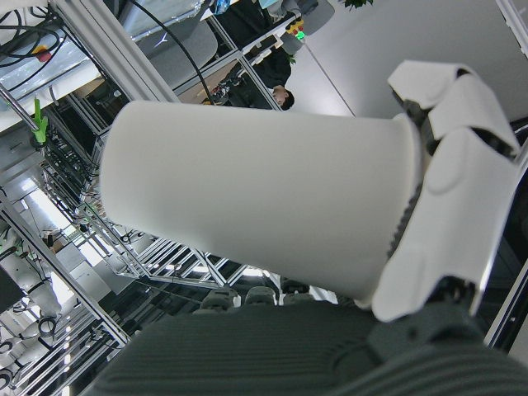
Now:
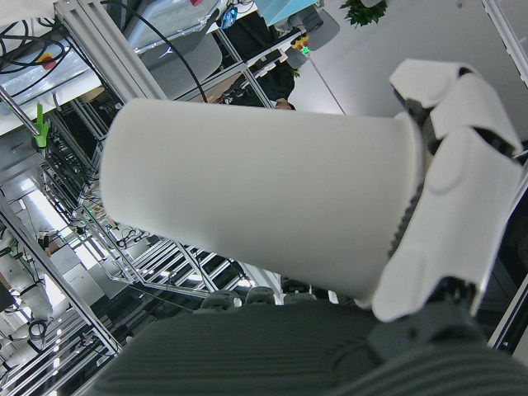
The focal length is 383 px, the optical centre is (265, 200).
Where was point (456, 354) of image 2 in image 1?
on the gripper
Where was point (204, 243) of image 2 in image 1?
moved
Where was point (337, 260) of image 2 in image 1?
moved
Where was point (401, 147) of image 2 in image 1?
moved
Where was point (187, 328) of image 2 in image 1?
on the gripper
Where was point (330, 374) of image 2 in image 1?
on the gripper
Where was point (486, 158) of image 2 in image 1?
moved
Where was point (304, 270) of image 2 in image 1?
moved
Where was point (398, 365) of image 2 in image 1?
on the gripper
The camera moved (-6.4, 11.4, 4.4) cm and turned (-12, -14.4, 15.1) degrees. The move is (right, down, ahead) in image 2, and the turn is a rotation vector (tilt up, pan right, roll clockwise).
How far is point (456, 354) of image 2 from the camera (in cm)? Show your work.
Same point in image 1: it moves with the camera, so can't triangulate
Depth ≈ 7.2 cm
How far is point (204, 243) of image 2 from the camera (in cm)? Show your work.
Same point in image 1: it moved, so can't triangulate
Depth ≈ 14.1 cm
